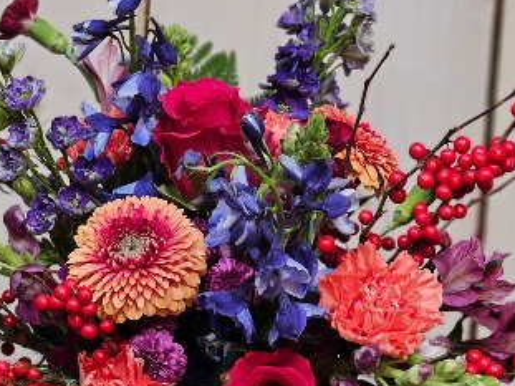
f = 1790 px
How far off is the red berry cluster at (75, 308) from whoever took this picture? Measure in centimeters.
105.3 cm.
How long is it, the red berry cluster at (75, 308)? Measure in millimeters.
46 mm.
